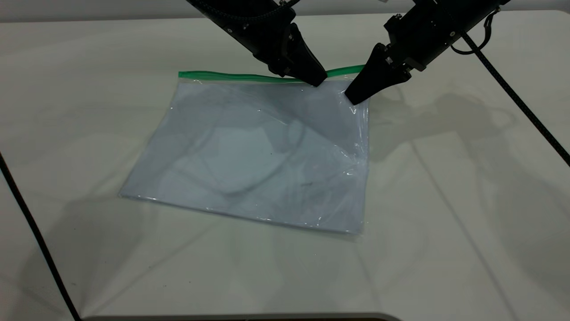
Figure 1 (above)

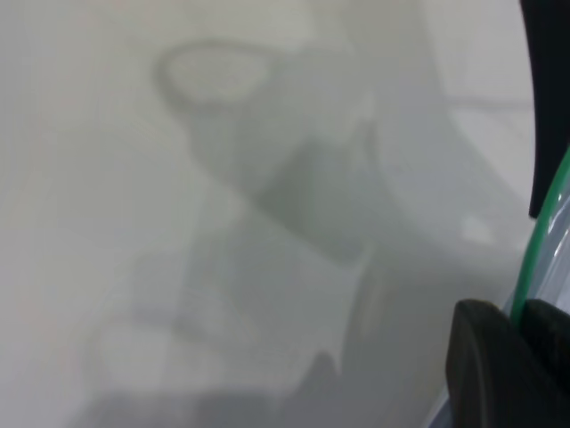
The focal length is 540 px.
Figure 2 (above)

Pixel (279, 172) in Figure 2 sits two hundred thirty-five millimetres from the camera.
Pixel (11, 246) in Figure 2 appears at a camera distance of two hundred one millimetres.
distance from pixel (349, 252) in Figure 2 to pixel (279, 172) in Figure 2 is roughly forty-five millimetres
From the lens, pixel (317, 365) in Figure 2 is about two hundred five millimetres away.
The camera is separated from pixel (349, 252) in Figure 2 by two hundred twenty-six millimetres.
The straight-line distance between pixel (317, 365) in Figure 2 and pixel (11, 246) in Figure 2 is one hundred twenty millimetres.
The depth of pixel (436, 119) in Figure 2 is two hundred sixty millimetres.
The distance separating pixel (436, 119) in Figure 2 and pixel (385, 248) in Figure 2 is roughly seventy-two millimetres.
